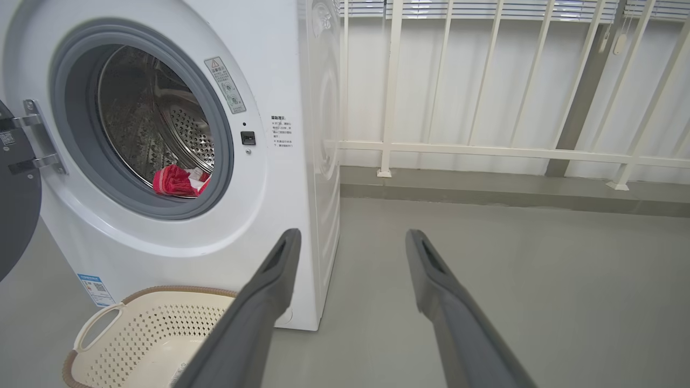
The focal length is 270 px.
* **camera-nearest of point x=587, y=304 and the white railing at x=484, y=151:** point x=587, y=304
* **farther item, point x=325, y=23 vs point x=620, y=87:** point x=620, y=87
* **point x=555, y=141 depth estimate (inches):** 47.9
* **point x=350, y=104 depth beyond point x=246, y=27 (inches):** 41.2
* **point x=405, y=87 depth from viewpoint (inches):** 52.2
* **the white railing at x=484, y=151 → point x=350, y=104 length (inches):** 28.5
